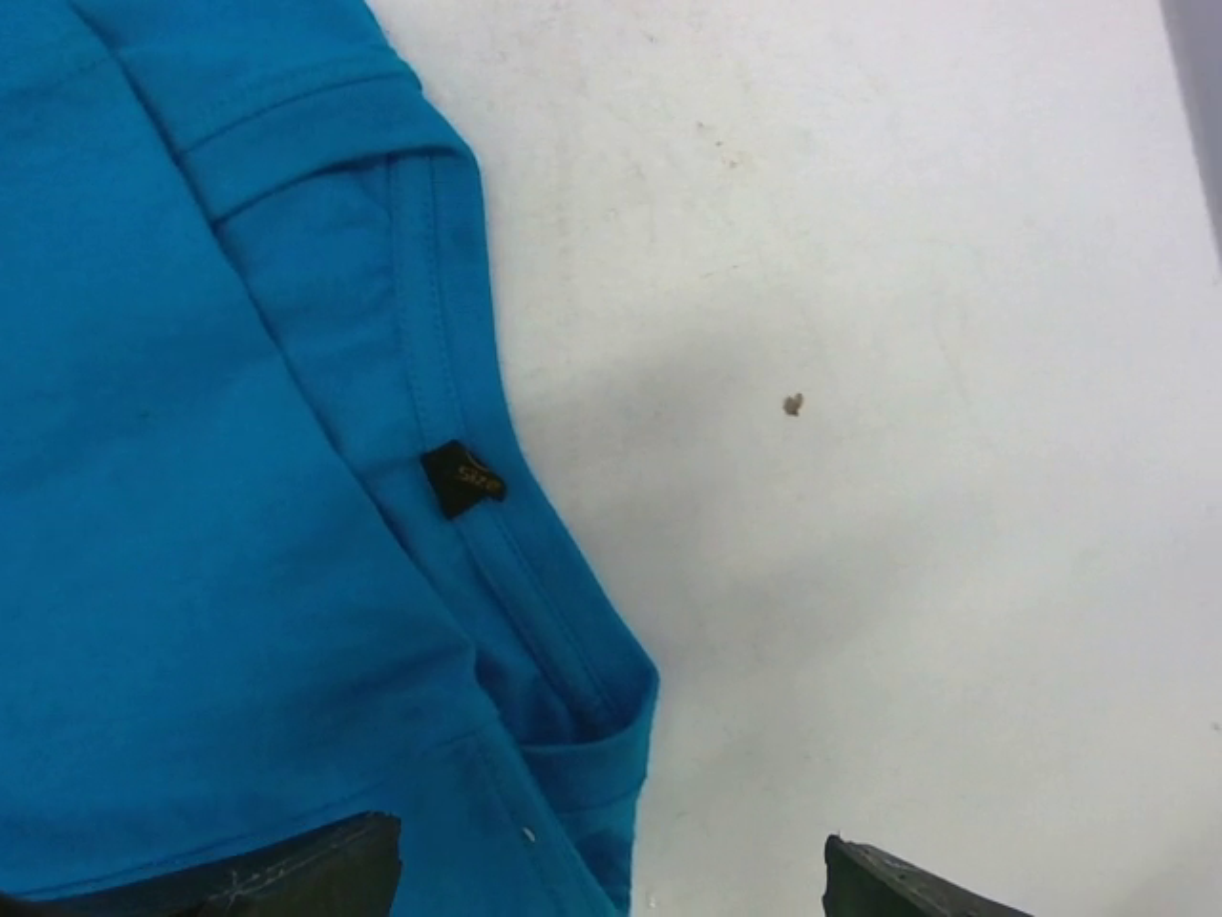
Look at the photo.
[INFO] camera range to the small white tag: Small white tag not visible
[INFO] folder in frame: No
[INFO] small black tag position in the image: x=461, y=478
